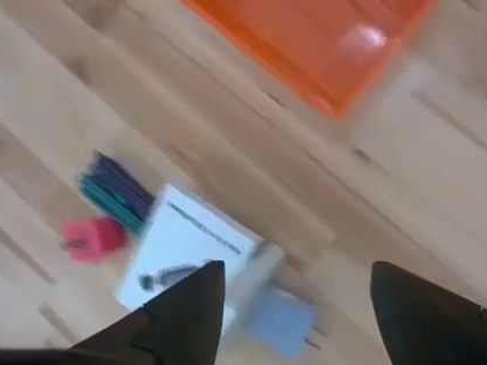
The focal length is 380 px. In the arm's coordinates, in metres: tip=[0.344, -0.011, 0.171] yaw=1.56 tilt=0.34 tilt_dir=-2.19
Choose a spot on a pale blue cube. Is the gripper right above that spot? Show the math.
Pale blue cube: at (280, 323)
Going straight down, the gripper lands at: (346, 196)
Offset right in the image ≈ -0.044 m
Offset up in the image ≈ -0.095 m
Image right, in the arm's axes = (cos(yaw), sin(yaw)) = (cos(1.56), sin(1.56)) = (0.011, 1.000)
Image up, in the arm's axes = (-sin(yaw), cos(yaw)) = (-1.000, 0.011)
Move = offset right * image right + offset up * image up = -0.044 * (0.011, 1.000) + (-0.095) * (-1.000, 0.011) = (0.095, -0.045) m
New position = tip + move = (0.344, -0.011) + (0.095, -0.045) = (0.439, -0.056) m
Length of the move = sqrt(0.095^2 + (-0.045)^2) = 0.105 m
Lined up (within 0.02 m)? 0.105 >= 0.02, so no
